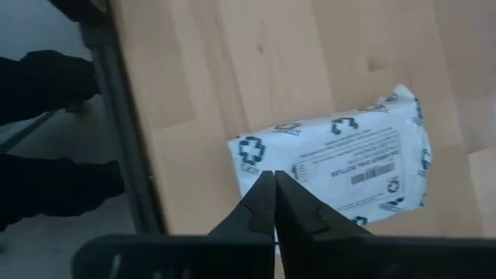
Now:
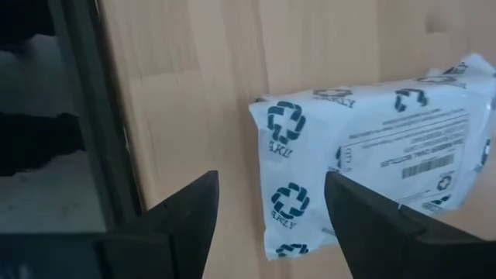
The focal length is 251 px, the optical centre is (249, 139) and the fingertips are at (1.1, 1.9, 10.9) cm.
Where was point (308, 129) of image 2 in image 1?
[269, 153]
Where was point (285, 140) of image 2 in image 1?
[252, 162]
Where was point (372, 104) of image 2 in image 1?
[314, 131]
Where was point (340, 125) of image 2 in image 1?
[292, 149]
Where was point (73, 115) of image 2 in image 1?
[114, 159]
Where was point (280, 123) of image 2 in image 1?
[247, 151]
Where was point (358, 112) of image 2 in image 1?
[303, 138]
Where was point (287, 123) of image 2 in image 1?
[252, 151]
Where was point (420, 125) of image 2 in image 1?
[356, 143]
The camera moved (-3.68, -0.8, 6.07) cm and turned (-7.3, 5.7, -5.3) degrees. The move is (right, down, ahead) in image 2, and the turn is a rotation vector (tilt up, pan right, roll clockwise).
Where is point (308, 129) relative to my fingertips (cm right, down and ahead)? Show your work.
Same point in image 1: (269, 153)
Lens distortion: small
With the camera's turn undone = (269, 153) rotated by (7.3, -5.7, 5.3) degrees = (244, 122)
Parallax in x = 244 − 308 = -64 px
Pixels from centre = 244 − 249 = -5 px
Depth = (focal length × move right − pixels from centre × move ahead) ÷ parallax = (251 × (-3.68) − (-5) × 6.07) ÷ (-64) = (-923.68 − (-30.35)) ÷ (-64) = -893.33 ÷ (-64) = 14.0 cm
Right of the camera = (x − centre x) × depth ÷ focal length = (308 − 249) × 14.0 ÷ 251 = 3.3 cm
Down from the camera = (y − centre y) × depth ÷ focal length = (129 − 139) × 14.0 ÷ 251 = -0.6 cm
Offset = (right, down, depth) − fingertips = (3.3, -0.6, 14.0) − (1.1, 1.9, 10.9) = (2.2, -2.5, 3.1) cm
Is that point where the fingertips would close? no
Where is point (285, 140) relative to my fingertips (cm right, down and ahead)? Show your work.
Same point in image 1: (252, 162)
Lens distortion: small
With the camera's turn undone = (252, 162) rotated by (7.3, -5.7, 5.3) degrees = (226, 129)
Parallax in x = 226 − 285 = -59 px
Pixels from centre = 226 − 249 = -23 px
Depth = (focal length × move right − pixels from centre × move ahead) ÷ parallax = (251 × (-3.68) − (-23) × 6.07) ÷ (-59) = (-923.68 − (-139.61)) ÷ (-59) = -784.07 ÷ (-59) = 13.3 cm
Right of the camera = (x − centre x) × depth ÷ focal length = (285 − 249) × 13.3 ÷ 251 = 1.9 cm
Down from the camera = (y − centre y) × depth ÷ focal length = (140 − 139) × 13.3 ÷ 251 = 0.1 cm
Offset = (right, down, depth) − fingertips = (1.9, 0.1, 13.3) − (1.1, 1.9, 10.9) = (0.8, -1.8, 2.4) cm
Is that point where the fingertips would close? no
